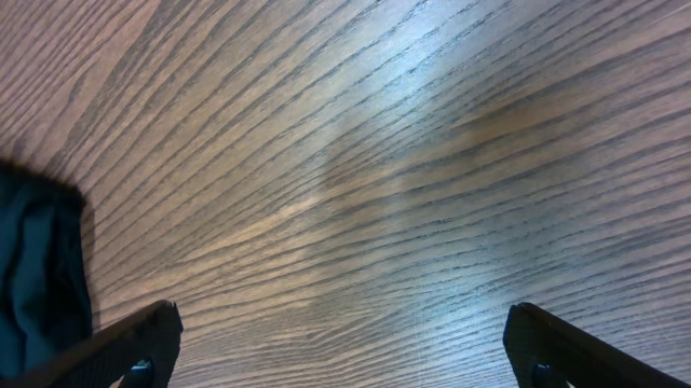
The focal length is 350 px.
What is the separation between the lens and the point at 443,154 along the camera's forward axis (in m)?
0.152

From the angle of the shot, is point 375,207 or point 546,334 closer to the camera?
point 546,334

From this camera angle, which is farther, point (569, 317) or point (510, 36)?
point (569, 317)

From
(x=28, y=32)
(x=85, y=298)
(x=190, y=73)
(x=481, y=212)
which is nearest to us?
(x=481, y=212)

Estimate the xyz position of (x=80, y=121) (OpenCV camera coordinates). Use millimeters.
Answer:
(-157, -43, 208)

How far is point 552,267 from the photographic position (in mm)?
153

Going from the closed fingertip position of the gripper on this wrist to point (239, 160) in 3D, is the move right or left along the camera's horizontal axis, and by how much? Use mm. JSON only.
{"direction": "left", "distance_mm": 54}

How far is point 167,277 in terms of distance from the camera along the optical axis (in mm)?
226

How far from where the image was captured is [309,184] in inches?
6.92

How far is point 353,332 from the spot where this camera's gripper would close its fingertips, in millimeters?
110

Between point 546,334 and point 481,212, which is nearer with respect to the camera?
point 546,334

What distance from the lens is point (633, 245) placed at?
0.140 m

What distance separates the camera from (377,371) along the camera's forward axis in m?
0.198

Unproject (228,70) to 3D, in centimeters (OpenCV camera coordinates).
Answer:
(-5.6, -6.0, 17.0)

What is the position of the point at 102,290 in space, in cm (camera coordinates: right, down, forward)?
(-17.3, 7.1, 25.0)

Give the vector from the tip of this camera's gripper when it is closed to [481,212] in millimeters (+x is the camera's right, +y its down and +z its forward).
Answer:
(62, -26, 60)

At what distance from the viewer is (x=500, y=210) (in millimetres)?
152

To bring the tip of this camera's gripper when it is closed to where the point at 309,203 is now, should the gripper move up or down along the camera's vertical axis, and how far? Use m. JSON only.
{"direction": "up", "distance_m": 0.029}

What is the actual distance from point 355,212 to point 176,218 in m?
0.111

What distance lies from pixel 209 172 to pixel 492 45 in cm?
15.0

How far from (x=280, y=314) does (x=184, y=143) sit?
0.112 metres

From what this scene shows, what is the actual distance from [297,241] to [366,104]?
0.081 metres

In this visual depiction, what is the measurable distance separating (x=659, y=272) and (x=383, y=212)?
0.114 metres

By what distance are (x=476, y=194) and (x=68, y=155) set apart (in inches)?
9.55

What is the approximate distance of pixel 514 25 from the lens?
0.130 metres

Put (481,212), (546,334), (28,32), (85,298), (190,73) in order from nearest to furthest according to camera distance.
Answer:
(546,334) < (481,212) < (190,73) < (28,32) < (85,298)

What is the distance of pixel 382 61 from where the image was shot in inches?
5.83
